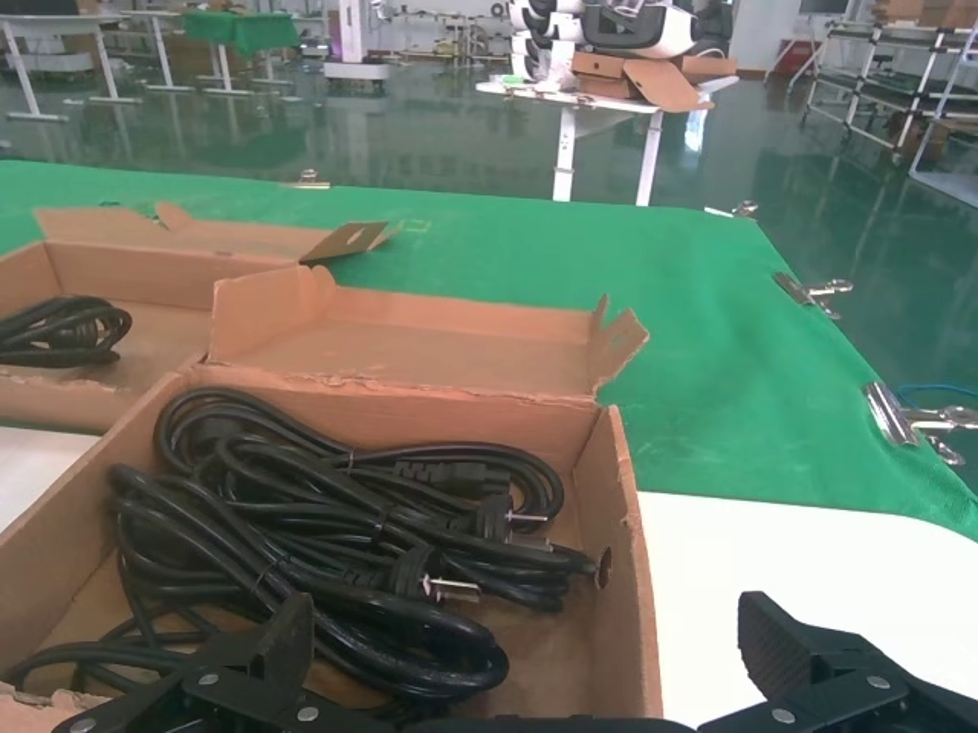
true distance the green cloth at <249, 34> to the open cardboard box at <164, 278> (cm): 541.8
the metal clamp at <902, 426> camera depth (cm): 39.5
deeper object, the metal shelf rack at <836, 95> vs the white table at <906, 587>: metal shelf rack
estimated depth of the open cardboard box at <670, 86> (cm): 168.1
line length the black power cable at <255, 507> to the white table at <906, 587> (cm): 31.4
